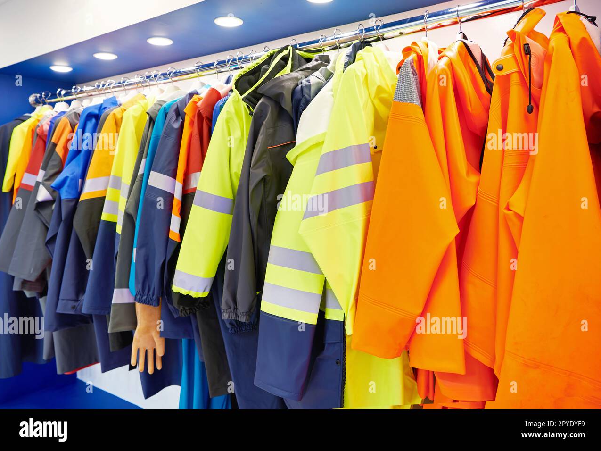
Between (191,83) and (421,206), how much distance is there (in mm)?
1948

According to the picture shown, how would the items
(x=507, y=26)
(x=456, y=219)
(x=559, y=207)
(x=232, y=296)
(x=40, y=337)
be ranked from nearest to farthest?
(x=559, y=207)
(x=456, y=219)
(x=232, y=296)
(x=507, y=26)
(x=40, y=337)

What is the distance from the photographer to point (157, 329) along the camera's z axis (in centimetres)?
165

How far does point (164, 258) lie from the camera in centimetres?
149

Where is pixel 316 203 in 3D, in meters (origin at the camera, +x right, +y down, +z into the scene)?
(0.04, -0.06, 1.15)

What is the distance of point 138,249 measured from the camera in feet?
4.94

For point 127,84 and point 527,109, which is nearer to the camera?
point 527,109

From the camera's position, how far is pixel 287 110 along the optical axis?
1315 mm

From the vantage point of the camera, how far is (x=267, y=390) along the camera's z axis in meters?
1.22

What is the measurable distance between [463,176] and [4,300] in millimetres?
2498

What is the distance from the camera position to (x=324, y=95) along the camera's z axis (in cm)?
124

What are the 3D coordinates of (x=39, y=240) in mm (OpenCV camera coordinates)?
(-1234, 70, 1962)

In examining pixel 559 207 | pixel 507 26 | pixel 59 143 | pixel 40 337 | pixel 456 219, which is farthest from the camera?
pixel 40 337

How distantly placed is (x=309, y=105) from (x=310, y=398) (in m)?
0.87

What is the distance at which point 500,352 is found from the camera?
1.01 metres

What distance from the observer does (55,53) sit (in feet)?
7.40

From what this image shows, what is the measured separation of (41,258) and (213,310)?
998 millimetres

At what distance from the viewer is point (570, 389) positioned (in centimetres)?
90

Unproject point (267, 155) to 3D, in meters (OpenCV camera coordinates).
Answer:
(-0.11, -0.22, 1.34)

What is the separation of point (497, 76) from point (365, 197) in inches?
18.3

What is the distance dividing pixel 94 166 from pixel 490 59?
1.70m

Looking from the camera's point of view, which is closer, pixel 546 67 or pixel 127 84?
pixel 546 67
